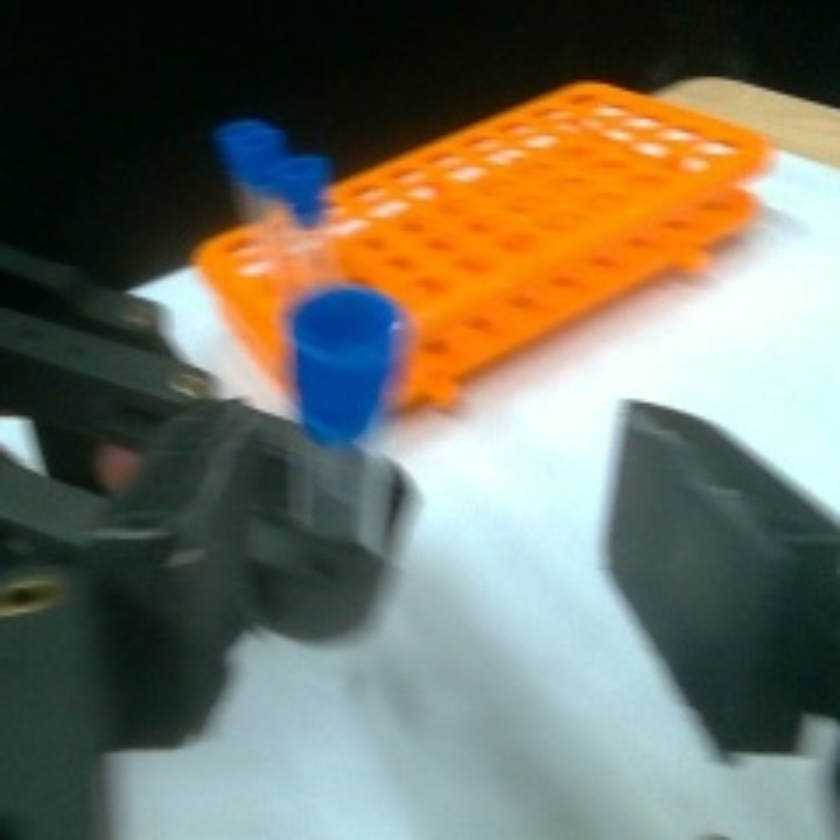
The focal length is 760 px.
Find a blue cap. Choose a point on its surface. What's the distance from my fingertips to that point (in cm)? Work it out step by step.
Where the fingertips would meet: at (415, 463), depth ≈ 11.2 cm
Blue cap: at (348, 320), depth ≈ 10.6 cm
Ahead = object depth − fingertip depth = 10.6 − 11.2 = -0.6 cm
Right of the fingertips ≈ -1.0 cm
Down from the fingertips ≈ -2.0 cm
Total distance = √(ahead² + right² + down²) = √((-0.6)² + (-1.0)² + (-2.0)²) = 2.3 cm
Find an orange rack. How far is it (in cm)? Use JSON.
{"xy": [502, 229], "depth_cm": 32.3}
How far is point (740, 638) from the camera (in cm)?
7.3
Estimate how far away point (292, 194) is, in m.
0.245
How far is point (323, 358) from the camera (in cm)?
10.3
